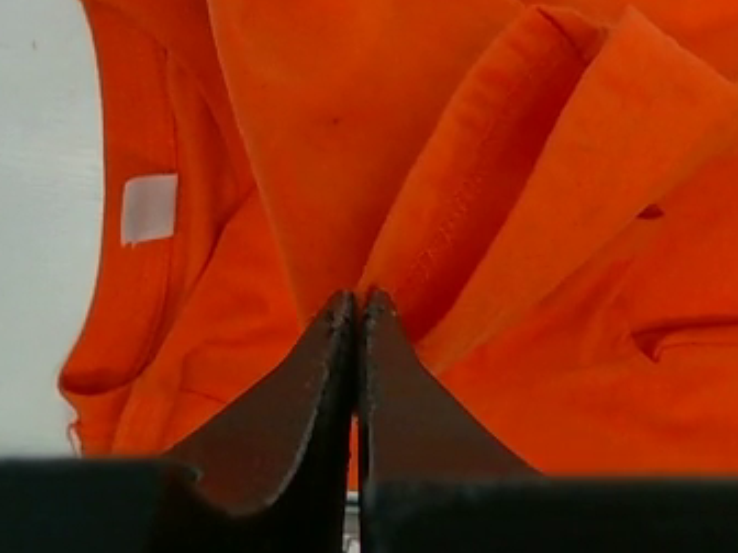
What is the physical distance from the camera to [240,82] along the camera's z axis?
9.46 inches

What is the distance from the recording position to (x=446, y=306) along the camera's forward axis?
195 millimetres

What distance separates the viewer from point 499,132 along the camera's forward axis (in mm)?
209

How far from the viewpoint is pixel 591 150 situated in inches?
8.33

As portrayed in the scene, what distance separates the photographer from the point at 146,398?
35.1 centimetres

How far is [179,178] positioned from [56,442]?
0.441 ft

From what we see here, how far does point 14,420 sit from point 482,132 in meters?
0.271

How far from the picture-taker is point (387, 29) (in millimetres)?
254

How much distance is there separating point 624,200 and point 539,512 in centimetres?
19.2

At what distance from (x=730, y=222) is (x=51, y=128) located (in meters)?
0.280

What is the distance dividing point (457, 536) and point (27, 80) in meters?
0.342

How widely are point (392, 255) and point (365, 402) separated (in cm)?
8.9

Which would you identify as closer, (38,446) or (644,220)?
(644,220)

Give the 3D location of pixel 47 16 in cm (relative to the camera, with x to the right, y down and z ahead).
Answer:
(-12.4, -10.0, 32.6)

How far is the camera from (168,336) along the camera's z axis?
0.351 m

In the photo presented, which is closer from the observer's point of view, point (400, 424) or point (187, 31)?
point (400, 424)

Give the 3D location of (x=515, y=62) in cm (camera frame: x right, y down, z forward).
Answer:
(3.7, -5.5, 21.4)

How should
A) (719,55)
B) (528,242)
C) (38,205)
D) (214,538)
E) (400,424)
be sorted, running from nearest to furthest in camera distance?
(214,538)
(400,424)
(528,242)
(719,55)
(38,205)

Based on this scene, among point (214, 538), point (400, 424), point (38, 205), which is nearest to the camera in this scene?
point (214, 538)

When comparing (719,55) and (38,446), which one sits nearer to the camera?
(719,55)

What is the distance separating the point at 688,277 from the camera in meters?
0.360

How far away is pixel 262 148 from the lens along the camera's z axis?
23.2 centimetres

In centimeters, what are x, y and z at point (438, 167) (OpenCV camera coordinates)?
(1.6, -2.6, 19.9)
